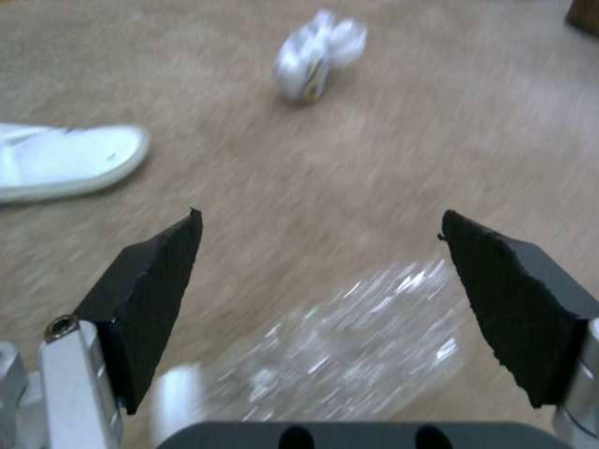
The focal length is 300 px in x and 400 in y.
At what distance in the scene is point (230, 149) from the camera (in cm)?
37.2

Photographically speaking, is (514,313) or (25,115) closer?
(514,313)

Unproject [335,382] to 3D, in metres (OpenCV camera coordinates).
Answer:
(0.024, 0.084, 0.212)

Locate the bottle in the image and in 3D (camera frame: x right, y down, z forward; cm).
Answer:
(350, 355), at (3.6, 7.4, 22.4)

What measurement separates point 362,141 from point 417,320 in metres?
0.21

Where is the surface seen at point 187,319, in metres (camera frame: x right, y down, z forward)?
(-0.090, 0.057, 0.237)

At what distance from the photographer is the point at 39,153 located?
31.1 cm

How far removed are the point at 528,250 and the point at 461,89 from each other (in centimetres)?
47.0

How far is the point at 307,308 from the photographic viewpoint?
24.8cm

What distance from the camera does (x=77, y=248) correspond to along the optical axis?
0.887 ft

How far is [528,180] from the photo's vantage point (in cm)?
35.2

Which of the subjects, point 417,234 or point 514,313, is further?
point 417,234

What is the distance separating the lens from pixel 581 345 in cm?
7.4

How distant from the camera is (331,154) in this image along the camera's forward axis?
37.6cm

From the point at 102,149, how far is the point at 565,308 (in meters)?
0.38

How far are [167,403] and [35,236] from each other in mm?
215

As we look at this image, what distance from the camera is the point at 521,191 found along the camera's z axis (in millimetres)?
340

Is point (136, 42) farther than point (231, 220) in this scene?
Yes
